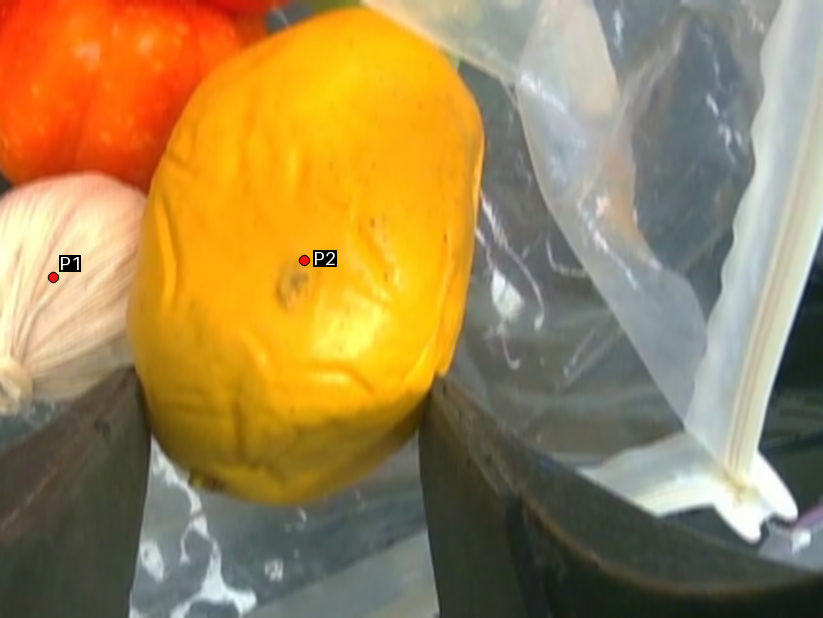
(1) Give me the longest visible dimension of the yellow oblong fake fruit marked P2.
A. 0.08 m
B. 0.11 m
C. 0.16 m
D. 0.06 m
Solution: A. 0.08 m
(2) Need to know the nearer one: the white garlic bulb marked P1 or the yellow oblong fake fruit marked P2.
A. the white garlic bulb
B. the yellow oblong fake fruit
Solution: B. the yellow oblong fake fruit
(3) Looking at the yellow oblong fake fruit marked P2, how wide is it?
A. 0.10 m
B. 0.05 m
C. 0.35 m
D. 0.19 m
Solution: B. 0.05 m
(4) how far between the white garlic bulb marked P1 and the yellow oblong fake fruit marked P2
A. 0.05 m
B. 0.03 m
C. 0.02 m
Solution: A. 0.05 m
